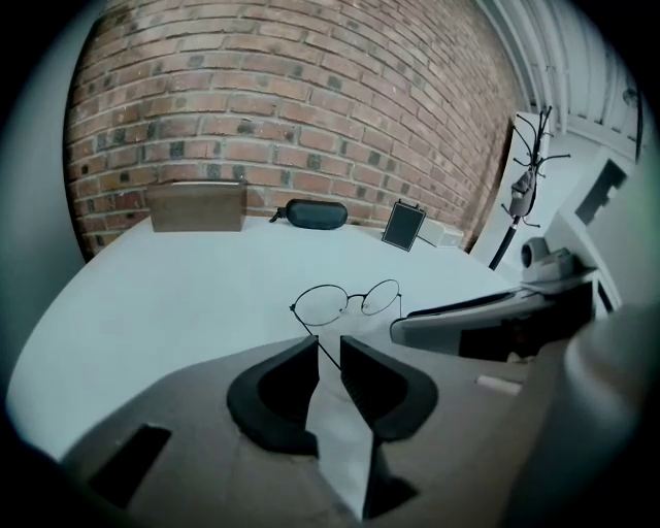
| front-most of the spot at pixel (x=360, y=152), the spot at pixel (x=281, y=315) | spot at pixel (x=281, y=315) |
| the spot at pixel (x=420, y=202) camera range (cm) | 61.3 |
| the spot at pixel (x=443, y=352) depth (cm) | 7.8 |
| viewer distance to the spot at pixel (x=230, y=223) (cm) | 28.2 |
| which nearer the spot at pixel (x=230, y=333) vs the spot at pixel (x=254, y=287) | spot at pixel (x=230, y=333) |
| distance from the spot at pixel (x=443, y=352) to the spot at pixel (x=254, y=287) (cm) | 20.5 |
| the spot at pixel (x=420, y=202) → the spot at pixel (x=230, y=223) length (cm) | 71.2 |
